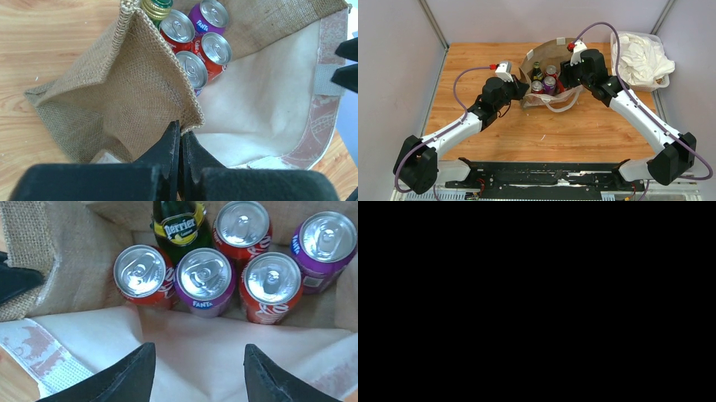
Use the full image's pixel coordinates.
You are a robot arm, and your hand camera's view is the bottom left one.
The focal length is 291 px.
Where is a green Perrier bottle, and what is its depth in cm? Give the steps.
Pixel: (170, 214)
Endpoints: (151, 218), (195, 201)
Size in pixels = sqrt((195 - 151)^2 + (218 - 201)^2) = 47 px
True size: about 4.6 cm
Distance from the camera = focal length * true size / size in pixels = 291 * 4.6 / 47 = 28.5 cm
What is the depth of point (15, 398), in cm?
40.1
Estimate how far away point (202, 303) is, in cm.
29.1
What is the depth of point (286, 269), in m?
0.280
